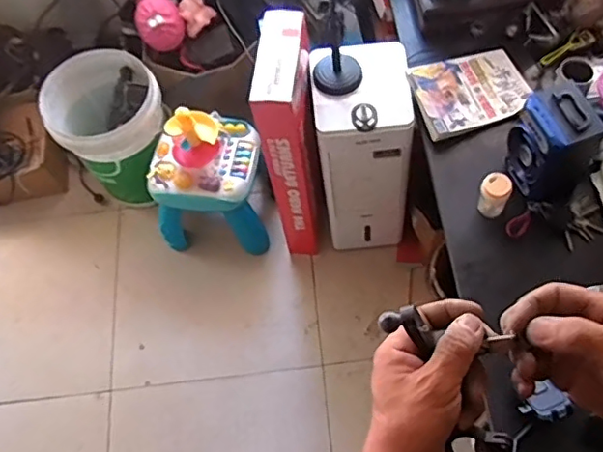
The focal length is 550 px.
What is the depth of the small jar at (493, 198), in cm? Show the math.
Opposite edges: (494, 171), (494, 218)
Real size ≈ 9.6 cm
Size in pixels = 218 − 171 = 47 px
Distance from the camera = focal length × real size / size in pixels = 550 × 9.6 / 47 = 112.3 cm
